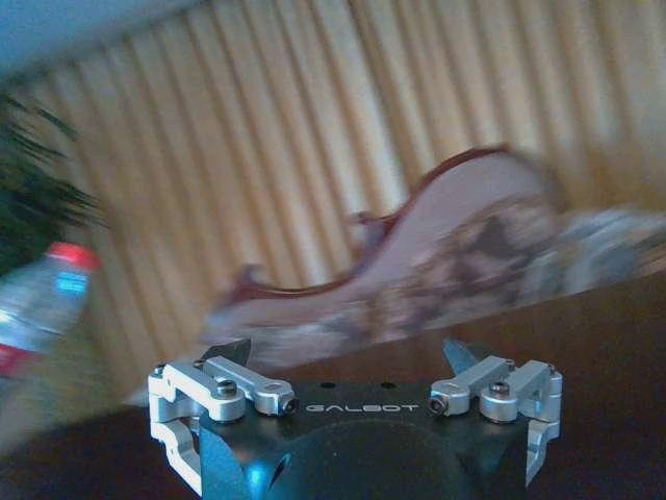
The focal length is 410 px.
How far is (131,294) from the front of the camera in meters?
2.517

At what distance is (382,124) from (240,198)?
35.48 inches

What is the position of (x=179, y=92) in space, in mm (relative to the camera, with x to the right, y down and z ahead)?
(-856, -920, 2325)

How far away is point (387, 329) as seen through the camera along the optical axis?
1.486 metres

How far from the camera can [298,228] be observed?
2340 mm

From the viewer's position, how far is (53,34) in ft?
6.939

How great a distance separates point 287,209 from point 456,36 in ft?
4.222

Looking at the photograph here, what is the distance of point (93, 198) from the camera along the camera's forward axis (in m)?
2.444

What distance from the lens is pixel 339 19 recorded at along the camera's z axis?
2.131m

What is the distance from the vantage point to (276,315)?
1.725m

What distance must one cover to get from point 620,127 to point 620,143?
0.261ft

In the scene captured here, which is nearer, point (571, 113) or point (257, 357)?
point (257, 357)

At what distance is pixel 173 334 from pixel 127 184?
0.953 metres

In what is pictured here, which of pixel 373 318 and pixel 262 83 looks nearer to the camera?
pixel 373 318

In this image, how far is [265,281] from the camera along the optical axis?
234.8cm

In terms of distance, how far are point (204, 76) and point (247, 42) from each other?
308 millimetres

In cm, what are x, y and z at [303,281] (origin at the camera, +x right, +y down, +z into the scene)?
(-14.5, 16.8, 233.6)

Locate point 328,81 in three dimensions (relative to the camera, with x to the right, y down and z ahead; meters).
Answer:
(-0.002, -0.930, 2.213)

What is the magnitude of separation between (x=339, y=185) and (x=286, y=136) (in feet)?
1.336

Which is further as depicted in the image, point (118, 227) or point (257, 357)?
point (118, 227)

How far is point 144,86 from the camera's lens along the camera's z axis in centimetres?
234.2
